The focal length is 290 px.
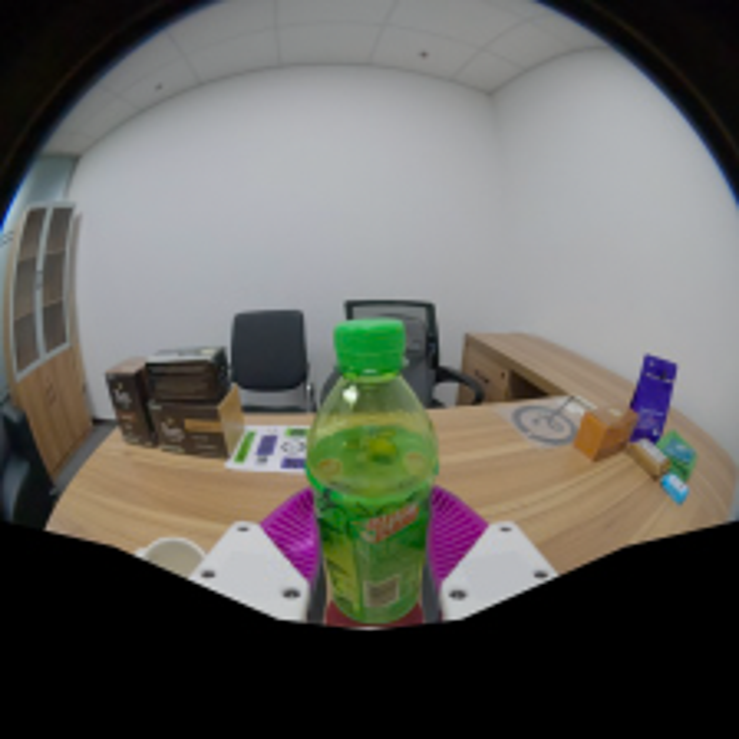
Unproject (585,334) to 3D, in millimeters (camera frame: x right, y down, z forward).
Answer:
(993, -153, 1054)

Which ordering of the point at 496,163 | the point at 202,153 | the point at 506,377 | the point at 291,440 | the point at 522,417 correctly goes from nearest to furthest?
the point at 291,440 → the point at 522,417 → the point at 506,377 → the point at 202,153 → the point at 496,163

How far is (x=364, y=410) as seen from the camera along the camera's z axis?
0.313ft

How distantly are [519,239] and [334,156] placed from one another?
1226 millimetres

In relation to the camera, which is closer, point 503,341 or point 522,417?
point 522,417

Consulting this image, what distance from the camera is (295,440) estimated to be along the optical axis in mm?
471

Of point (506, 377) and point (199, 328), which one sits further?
point (199, 328)

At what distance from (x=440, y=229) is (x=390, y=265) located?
1.278 ft

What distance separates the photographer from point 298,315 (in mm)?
1358

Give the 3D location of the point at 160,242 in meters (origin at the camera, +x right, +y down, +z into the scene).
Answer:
(-1.363, -0.809, 1.335)

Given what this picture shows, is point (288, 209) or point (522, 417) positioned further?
point (288, 209)

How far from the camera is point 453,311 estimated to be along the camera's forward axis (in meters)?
1.74

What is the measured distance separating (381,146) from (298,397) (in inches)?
63.32

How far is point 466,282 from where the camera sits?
5.536 feet

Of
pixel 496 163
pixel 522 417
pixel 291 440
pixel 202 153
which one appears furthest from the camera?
pixel 496 163

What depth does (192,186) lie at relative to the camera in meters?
1.25

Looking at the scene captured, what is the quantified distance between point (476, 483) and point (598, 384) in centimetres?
72.6

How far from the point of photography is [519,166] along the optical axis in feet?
4.18

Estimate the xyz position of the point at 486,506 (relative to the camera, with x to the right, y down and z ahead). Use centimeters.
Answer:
(15.1, 18.2, 32.6)

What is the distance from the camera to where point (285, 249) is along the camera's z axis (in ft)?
4.92

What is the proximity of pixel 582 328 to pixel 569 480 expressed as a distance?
1.06 m

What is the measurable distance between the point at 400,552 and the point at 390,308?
1278 millimetres

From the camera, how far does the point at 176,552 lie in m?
0.16
